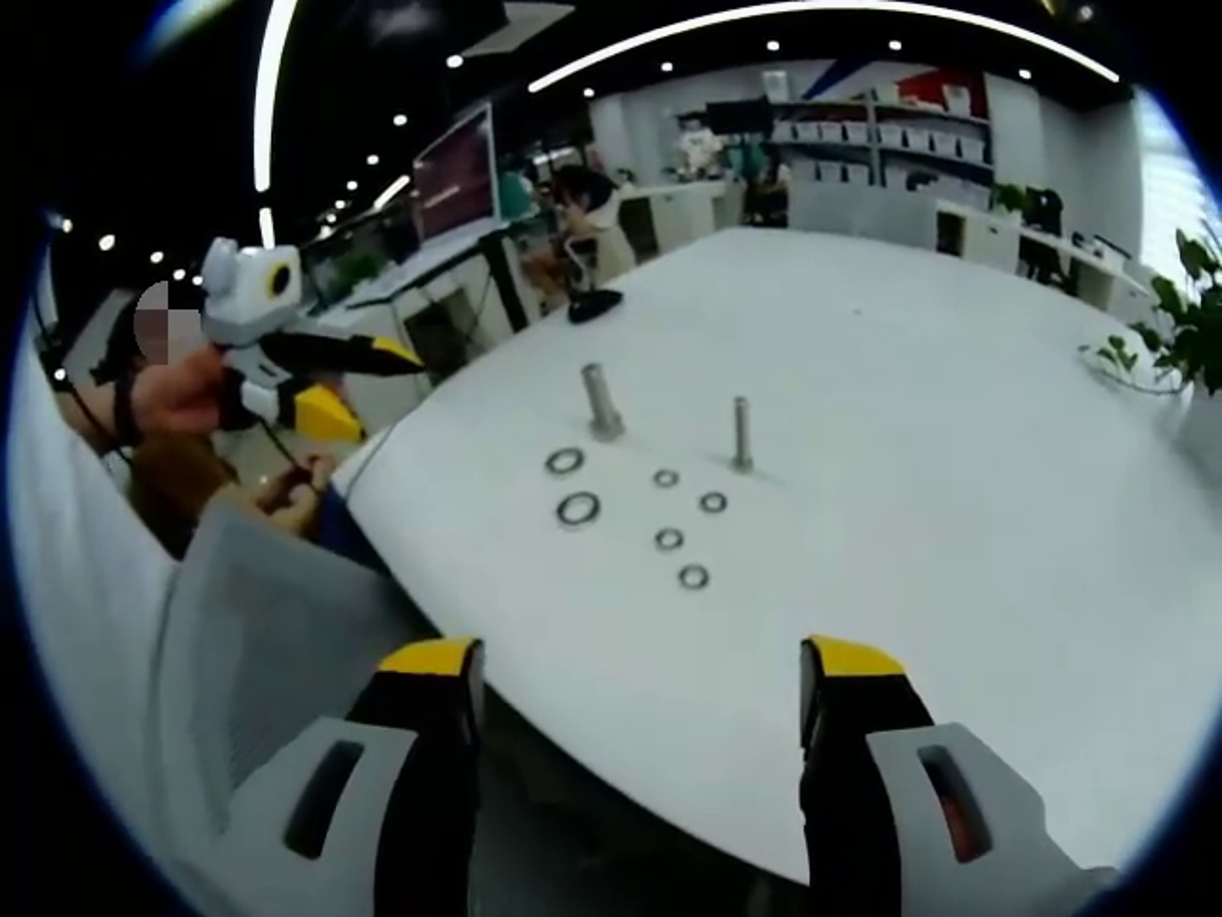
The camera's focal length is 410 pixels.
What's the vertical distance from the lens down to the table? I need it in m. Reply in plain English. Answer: It's 0.216 m up.
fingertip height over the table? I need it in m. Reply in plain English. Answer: The drop is 0.089 m.
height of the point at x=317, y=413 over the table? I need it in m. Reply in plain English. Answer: It's 0.156 m up.
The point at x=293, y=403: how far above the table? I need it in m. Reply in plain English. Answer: It's 0.168 m up.
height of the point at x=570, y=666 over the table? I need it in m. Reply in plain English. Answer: Its height is 0.000 m.
